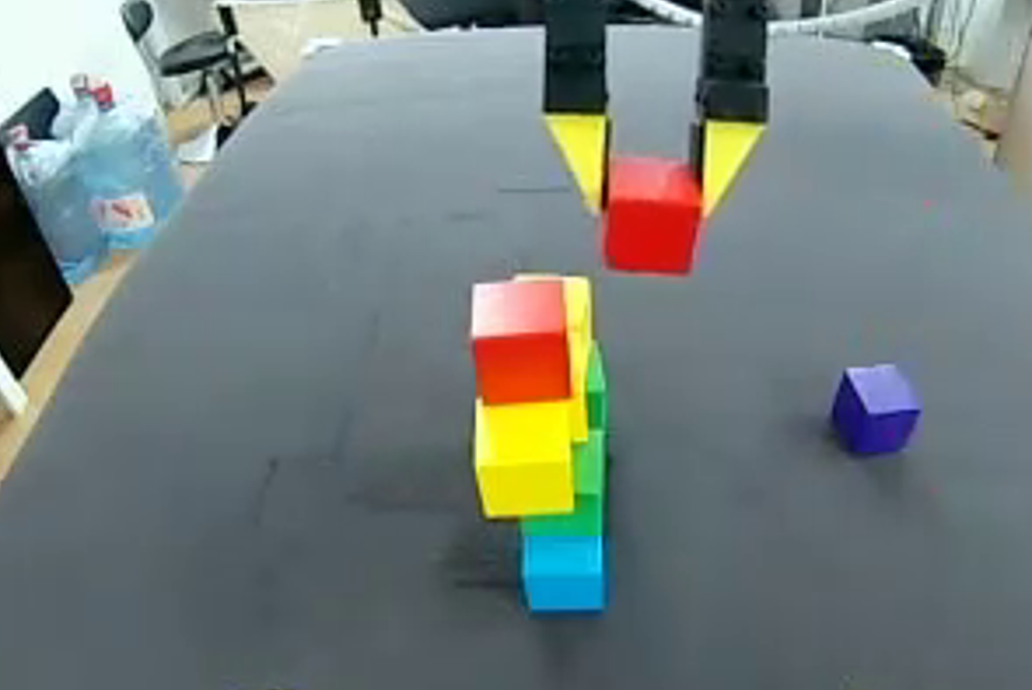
If the purple cube at column 876, row 408 were nudged slightly leftward in the image, would it get farther sideways from the blue cube at column 568, row 579?
A. yes
B. no
Answer:
B.
In Hebrew reading order, which of the purple cube at column 876, row 408 or the blue cube at column 568, row 579 would be read last?
A. the purple cube
B. the blue cube
Answer:
B.
Using the usual image convention with the origin at the top-left corner, which has a smaller row index: the red cube at column 652, row 215 or the yellow cube at column 519, row 457?
A. the yellow cube
B. the red cube
Answer:
B.
